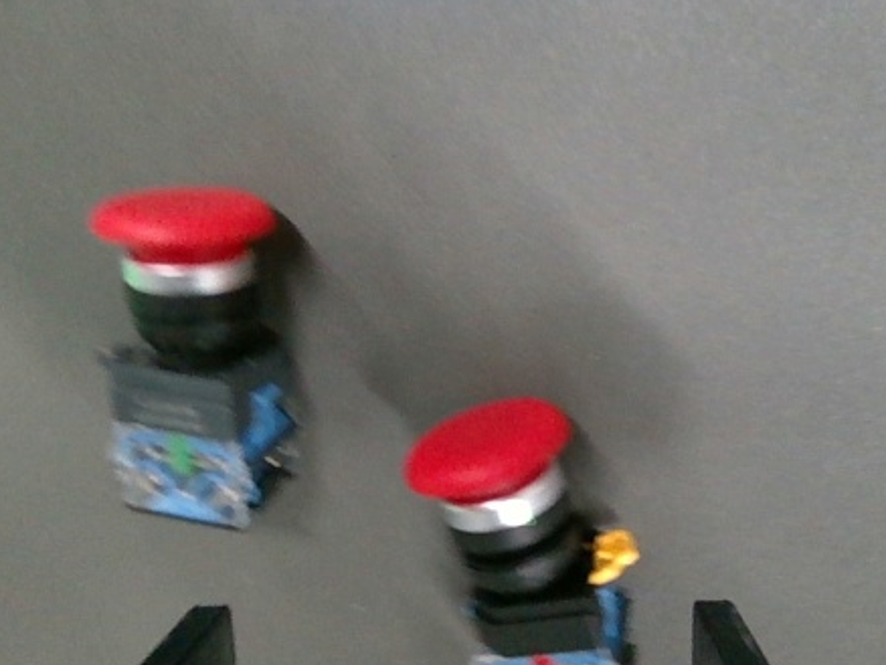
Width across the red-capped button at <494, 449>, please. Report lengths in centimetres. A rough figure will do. 4 cm
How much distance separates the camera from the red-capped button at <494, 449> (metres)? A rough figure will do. 0.17 m
